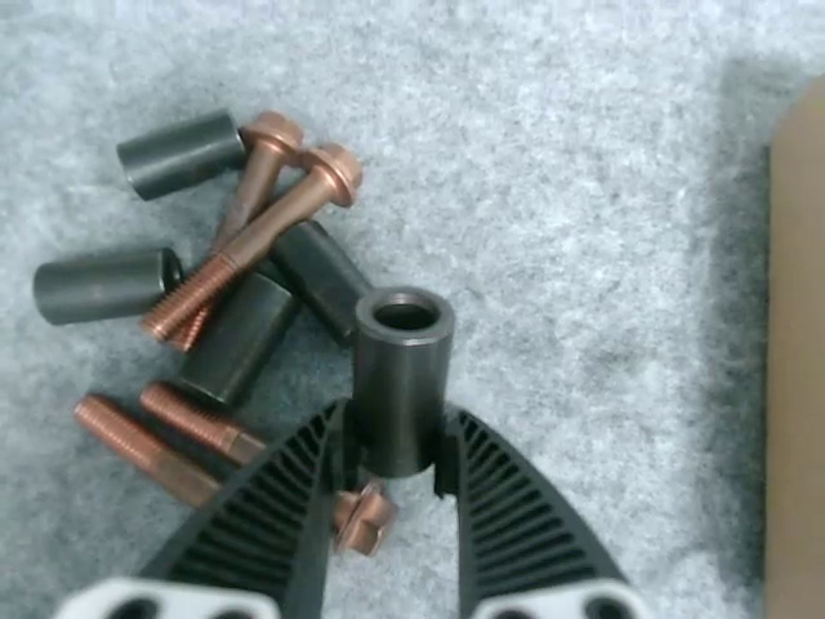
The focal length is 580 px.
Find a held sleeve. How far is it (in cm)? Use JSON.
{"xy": [401, 374], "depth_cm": 10.7}
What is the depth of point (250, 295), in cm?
15.3
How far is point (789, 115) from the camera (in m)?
0.175
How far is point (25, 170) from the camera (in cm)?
17.6
